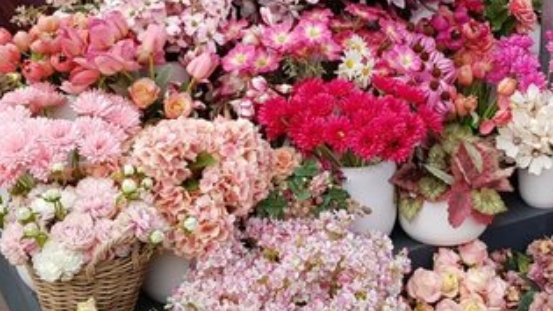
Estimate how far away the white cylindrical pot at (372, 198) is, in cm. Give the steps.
Edges: (383, 161), (383, 235)
Actual span ≈ 19.0 cm
Span in pixels = 235 - 161 = 74 px
Focal length ≈ 940 px
Depth = focal length * actual span / span in pixels = 940 * 19.0 / 74 = 241.4 cm
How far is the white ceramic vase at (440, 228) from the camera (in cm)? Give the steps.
Edges: (399, 221), (486, 225)
Actual span ≈ 23.5 cm
Span in pixels = sqrt((486 - 399)^2 + (225 - 221)^2) = 87 px
Depth = focal length * actual span / span in pixels = 940 * 23.5 / 87 = 253.9 cm
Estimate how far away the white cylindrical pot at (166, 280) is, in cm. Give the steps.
Edges: (175, 254), (152, 300)
Actual span ≈ 12.1 cm
Span in pixels = sqrt((175 - 152)^2 + (300 - 254)^2) = 51 px
Depth = focal length * actual span / span in pixels = 940 * 12.1 / 51 = 223.0 cm
